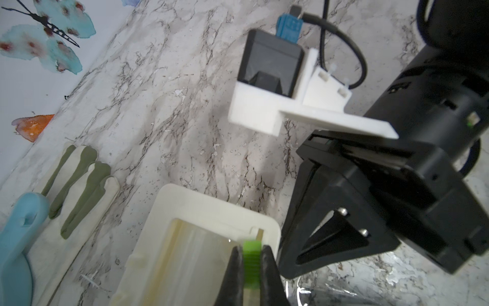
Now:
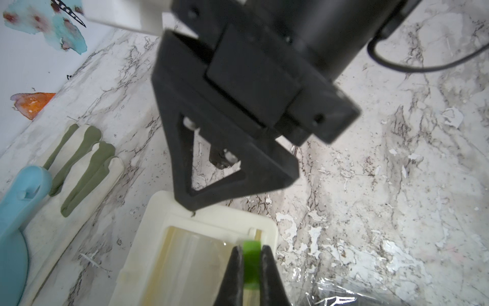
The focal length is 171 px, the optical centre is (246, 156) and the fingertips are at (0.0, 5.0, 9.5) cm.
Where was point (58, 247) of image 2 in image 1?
[59, 270]
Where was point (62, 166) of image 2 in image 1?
[60, 188]
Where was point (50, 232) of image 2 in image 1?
[52, 254]
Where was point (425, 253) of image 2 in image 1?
[427, 263]
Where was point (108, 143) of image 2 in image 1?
[104, 163]
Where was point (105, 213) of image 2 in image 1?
[103, 232]
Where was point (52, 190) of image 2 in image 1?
[52, 213]
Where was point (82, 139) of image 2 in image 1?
[79, 160]
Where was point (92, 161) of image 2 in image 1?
[89, 182]
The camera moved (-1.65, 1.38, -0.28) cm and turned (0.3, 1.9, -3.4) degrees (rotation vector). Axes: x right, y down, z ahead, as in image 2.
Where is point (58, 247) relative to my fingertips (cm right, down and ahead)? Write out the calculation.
Match in image 1: (59, 270)
Lens distortion: small
With the camera's turn undone = (59, 270) rotated by (-0.3, -1.9, 3.4) degrees = (39, 264)
Parallax in x = 39 - 58 = -19 px
Pixels from centre = 39 - 246 = -207 px
Depth = (focal length × move right - pixels from centre × move ahead) / parallax = (171 × (-1.65) - (-207) × (-0.28)) / (-19) = (-282.15 - 57.96) / (-19) = -340.11 / (-19) = 17.9 cm
Right of the camera ≈ -19.8 cm
Down from the camera ≈ 9.0 cm
From the fingertips = (right, down, depth) - fingertips = (-19.8, 9.0, 17.9) - (0.0, 5.0, 9.5) = (-19.8, 4.0, 8.4) cm
Between the fingers? no
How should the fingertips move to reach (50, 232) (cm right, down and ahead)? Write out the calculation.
Match in image 1: (52, 254)
Lens distortion: small
With the camera's turn undone = (52, 254) rotated by (-0.3, -1.9, 3.4) degrees = (32, 247)
Parallax in x = 32 - 50 = -18 px
Pixels from centre = 32 - 246 = -214 px
Depth = (focal length × move right - pixels from centre × move ahead) / parallax = (171 × (-1.65) - (-214) × (-0.28)) / (-18) = (-282.15 - 59.92) / (-18) = -342.07 / (-18) = 19.0 cm
Right of the camera ≈ -21.8 cm
Down from the camera ≈ 7.9 cm
From the fingertips = (right, down, depth) - fingertips = (-21.8, 7.9, 19.0) - (0.0, 5.0, 9.5) = (-21.8, 2.9, 9.5) cm
Between the fingers? no
